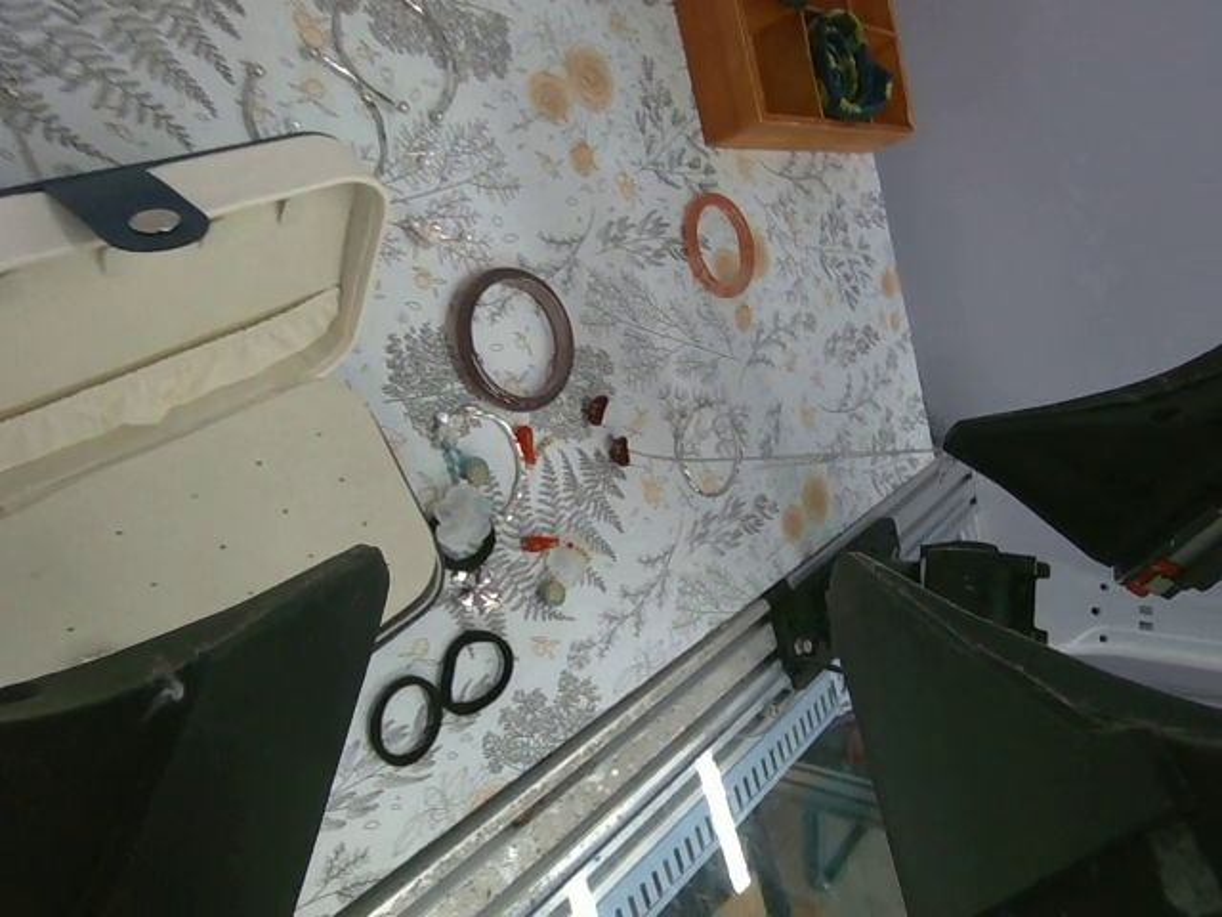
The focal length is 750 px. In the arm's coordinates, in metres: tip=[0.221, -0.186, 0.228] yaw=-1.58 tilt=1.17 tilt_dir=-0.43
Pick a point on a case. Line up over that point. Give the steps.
Case: pixel (184, 467)
Where the gripper would land: (261, 560)
Error right in the image ≈ -0.029 m
Error up in the image ≈ 0.033 m
Image right, in the arm's axes = (cos(yaw), sin(yaw)) = (cos(-1.58), sin(-1.58)) = (-0.009, -1.000)
Image up, in the arm's axes = (-sin(yaw), cos(yaw)) = (1.000, -0.009)
Move = error right · image right + error up · image up = -0.029 · (-0.009, -1.000) + 0.033 · (1.000, -0.009) = (0.033, 0.029) m
Target = tip + move = (0.221, -0.186) + (0.033, 0.029) = (0.254, -0.157) m
Distance to move = √(0.033² + 0.029²) = 0.044 m
Already lined up (within 0.02 m)? 0.044 ≥ 0.02, so no
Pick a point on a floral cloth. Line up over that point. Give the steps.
Floral cloth: pixel (566, 161)
Where the gripper would land: (261, 560)
Error right in the image ≈ 0.168 m
Error up in the image ≈ 0.238 m
Image right, in the arm's axes = (cos(yaw), sin(yaw)) = (cos(-1.58), sin(-1.58)) = (-0.009, -1.000)
Image up, in the arm's axes = (-sin(yaw), cos(yaw)) = (1.000, -0.009)
Move = error right · image right + error up · image up = 0.168 · (-0.009, -1.000) + 0.238 · (1.000, -0.009) = (0.236, -0.170) m
Target = tip + move = (0.221, -0.186) + (0.236, -0.170) = (0.457, -0.356) m
Distance to move = √(0.236² + (-0.170)²) = 0.291 m
Already lined up (within 0.02 m)? 0.291 ≥ 0.02, so no
